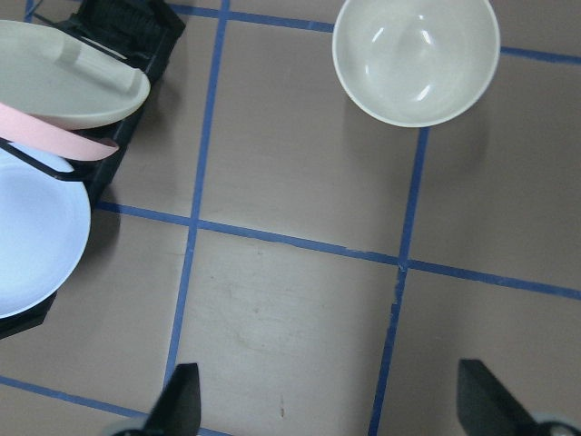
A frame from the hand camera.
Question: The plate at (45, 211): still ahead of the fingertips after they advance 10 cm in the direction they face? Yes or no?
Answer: yes

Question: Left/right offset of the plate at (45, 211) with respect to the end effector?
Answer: left by 12 in

